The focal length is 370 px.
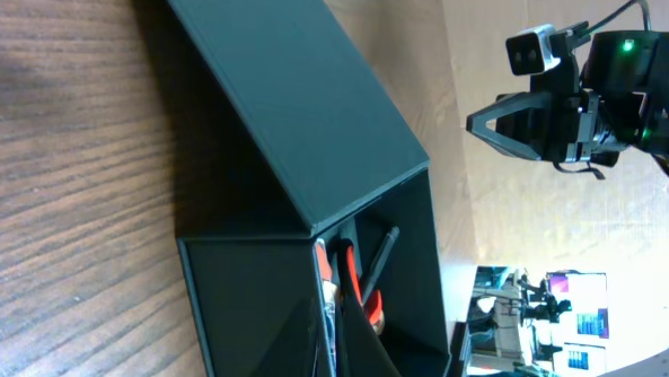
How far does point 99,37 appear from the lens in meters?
0.157

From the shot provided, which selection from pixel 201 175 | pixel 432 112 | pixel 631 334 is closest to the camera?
pixel 201 175

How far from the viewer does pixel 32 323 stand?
129mm

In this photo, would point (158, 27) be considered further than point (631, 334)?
No

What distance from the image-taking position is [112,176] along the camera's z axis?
0.158 m

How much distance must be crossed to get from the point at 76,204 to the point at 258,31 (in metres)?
0.123

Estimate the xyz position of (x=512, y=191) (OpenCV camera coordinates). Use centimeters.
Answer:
(45.8, 0.7, 94.5)

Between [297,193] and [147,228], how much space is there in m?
0.078

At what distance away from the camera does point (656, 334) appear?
234.7 cm

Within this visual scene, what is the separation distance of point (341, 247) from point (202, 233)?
144mm

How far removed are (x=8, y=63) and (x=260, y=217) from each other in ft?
0.386

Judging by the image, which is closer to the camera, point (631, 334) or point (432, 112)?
point (432, 112)

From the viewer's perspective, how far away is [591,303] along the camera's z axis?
2442 millimetres

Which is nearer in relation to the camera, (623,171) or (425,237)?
(425,237)

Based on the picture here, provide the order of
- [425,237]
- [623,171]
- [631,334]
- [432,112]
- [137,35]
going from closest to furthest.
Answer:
1. [137,35]
2. [425,237]
3. [432,112]
4. [623,171]
5. [631,334]

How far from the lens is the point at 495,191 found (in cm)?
96.3

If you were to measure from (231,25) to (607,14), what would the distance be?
87.4 cm

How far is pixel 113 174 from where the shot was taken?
0.520 ft

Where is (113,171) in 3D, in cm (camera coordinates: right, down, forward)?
(-9.7, -0.8, 15.9)

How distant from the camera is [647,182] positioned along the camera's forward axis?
2.690 ft

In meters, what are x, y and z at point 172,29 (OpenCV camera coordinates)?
(-0.086, -0.084, 0.191)

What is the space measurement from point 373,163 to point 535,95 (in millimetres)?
225

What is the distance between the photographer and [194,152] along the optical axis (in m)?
0.198
